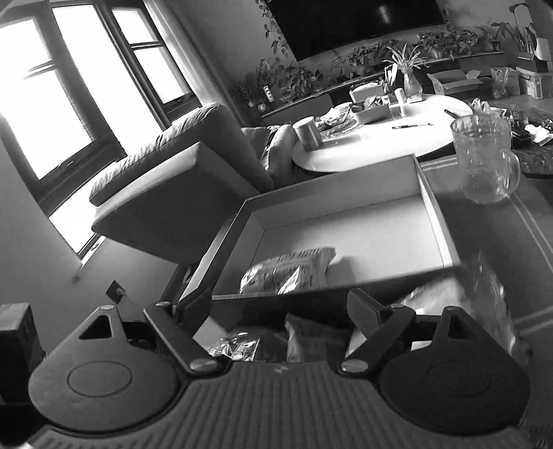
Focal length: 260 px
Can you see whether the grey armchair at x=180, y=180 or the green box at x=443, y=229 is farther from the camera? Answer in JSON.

{"result": "grey armchair"}

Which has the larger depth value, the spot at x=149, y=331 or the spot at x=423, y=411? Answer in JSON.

{"result": "spot at x=149, y=331"}

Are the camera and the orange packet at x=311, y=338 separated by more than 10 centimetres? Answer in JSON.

{"result": true}

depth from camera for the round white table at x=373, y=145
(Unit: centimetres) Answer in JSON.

{"result_cm": 77.0}

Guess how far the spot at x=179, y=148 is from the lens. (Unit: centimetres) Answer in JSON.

{"result_cm": 61.3}

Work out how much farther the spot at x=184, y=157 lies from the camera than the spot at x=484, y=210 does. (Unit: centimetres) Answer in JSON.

{"result_cm": 29.7}

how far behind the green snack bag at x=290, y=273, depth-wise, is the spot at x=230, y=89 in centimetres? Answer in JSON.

{"result_cm": 197.8}

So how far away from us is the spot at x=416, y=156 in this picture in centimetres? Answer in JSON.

{"result_cm": 61.0}

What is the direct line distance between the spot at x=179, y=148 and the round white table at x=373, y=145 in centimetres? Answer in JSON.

{"result_cm": 59.2}

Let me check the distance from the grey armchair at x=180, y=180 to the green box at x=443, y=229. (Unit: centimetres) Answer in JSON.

{"result_cm": 53.7}

